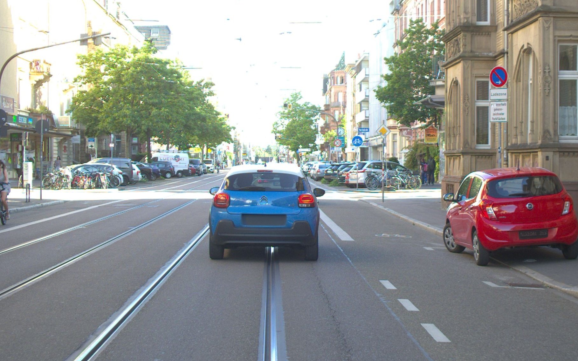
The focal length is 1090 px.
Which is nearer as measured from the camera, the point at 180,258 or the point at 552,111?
the point at 180,258

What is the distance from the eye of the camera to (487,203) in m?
17.0

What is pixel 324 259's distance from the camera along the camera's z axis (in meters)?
16.5

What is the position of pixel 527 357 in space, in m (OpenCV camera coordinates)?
(1.93, 1.42, 8.83)

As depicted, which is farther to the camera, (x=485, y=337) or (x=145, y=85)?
(x=145, y=85)

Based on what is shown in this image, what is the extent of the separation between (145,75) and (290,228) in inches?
2408

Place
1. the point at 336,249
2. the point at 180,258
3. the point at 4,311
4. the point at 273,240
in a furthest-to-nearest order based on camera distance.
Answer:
the point at 336,249
the point at 180,258
the point at 273,240
the point at 4,311

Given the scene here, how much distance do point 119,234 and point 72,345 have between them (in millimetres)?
13741

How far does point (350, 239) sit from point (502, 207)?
528 centimetres

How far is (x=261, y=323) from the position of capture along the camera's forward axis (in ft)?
33.4

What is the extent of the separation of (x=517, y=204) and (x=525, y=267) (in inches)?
39.2

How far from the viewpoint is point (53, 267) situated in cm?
1559

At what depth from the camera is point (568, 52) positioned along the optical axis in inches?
898

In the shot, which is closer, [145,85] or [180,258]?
[180,258]

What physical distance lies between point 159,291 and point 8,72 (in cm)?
3033

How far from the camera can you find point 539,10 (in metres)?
23.8

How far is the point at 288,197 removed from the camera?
16102 mm

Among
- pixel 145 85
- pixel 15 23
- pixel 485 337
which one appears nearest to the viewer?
pixel 485 337

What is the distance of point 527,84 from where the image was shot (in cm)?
2534

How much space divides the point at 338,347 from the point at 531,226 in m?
8.23

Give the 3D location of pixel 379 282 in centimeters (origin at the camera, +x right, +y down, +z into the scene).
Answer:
(117, 131, 1412)

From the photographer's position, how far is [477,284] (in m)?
14.3

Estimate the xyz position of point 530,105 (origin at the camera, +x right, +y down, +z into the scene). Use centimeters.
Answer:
(551, -170, 2480)
